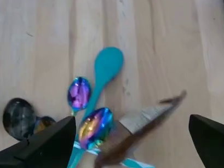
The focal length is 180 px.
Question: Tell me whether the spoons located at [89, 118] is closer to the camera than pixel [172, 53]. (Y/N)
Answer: Y.

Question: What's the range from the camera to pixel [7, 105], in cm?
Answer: 21.9 cm.

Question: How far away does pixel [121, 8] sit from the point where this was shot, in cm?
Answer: 26.5 cm.

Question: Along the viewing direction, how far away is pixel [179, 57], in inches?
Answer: 9.9 in.

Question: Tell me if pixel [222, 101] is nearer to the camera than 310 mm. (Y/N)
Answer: Y.

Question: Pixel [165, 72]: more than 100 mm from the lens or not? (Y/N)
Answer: Y.

